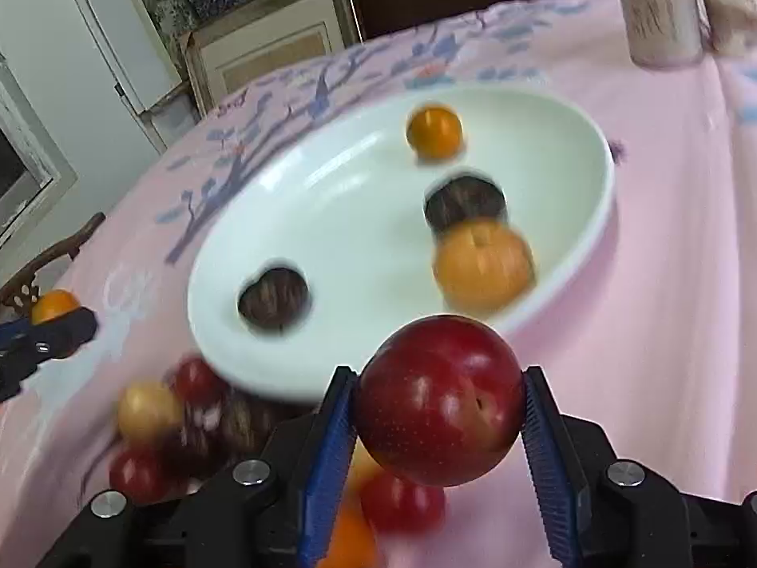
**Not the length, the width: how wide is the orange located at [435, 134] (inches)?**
1.4 in.

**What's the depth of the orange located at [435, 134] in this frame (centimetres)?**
31.8 cm.

